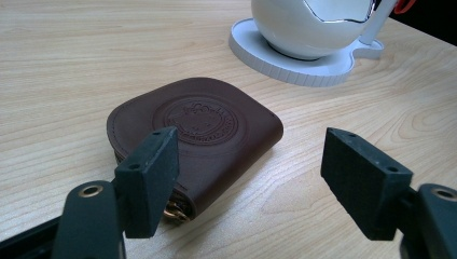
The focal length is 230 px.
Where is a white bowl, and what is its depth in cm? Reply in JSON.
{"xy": [308, 28], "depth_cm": 23.3}
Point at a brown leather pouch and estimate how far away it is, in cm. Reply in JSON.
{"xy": [229, 128], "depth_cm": 15.4}
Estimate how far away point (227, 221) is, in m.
0.140
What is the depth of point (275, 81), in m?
0.264
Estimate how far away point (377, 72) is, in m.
0.329
